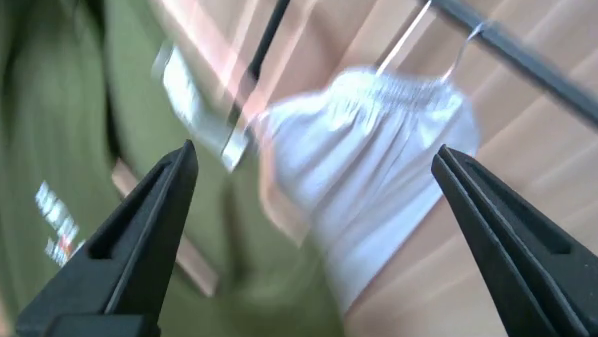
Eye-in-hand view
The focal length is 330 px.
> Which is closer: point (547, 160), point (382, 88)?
point (382, 88)
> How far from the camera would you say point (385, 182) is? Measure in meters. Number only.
0.545
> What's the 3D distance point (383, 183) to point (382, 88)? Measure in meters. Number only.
0.184
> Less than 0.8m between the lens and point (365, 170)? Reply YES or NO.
YES.
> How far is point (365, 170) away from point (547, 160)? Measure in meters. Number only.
0.319
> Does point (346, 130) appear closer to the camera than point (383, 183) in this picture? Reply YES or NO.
YES.
